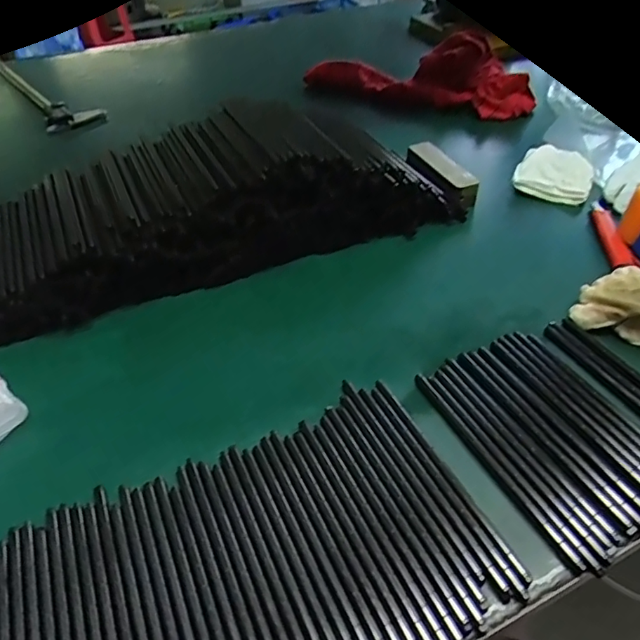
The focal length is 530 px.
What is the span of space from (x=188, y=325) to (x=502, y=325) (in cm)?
28.8

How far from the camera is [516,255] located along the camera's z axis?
707mm

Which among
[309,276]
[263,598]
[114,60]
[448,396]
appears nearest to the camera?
[263,598]

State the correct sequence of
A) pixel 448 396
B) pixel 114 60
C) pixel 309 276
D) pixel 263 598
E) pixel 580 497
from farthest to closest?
1. pixel 114 60
2. pixel 309 276
3. pixel 448 396
4. pixel 580 497
5. pixel 263 598

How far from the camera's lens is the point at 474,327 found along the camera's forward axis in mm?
478

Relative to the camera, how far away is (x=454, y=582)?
313 millimetres

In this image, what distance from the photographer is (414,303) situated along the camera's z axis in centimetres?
53.8

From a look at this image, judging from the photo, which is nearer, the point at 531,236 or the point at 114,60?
the point at 531,236

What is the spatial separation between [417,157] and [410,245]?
0.539ft

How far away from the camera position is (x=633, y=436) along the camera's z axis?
1.268 ft

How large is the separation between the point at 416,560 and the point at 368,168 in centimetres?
37.8

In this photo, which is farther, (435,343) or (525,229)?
(525,229)

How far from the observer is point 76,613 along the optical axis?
0.307m

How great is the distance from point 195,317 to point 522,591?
34.3 cm

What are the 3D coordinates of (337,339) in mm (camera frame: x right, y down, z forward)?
(16, 18, 501)

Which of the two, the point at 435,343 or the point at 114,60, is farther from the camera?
the point at 114,60

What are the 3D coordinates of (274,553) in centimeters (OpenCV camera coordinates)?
(-2.9, 14.6, 32.9)

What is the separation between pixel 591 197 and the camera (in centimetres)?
62.9

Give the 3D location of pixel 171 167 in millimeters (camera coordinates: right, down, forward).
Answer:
(-161, -165, 570)

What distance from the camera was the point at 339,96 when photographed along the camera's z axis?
95.1 centimetres

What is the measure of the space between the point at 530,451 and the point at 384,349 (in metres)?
0.155

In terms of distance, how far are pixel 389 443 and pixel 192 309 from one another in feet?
0.779

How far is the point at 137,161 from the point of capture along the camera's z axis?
1.932 feet
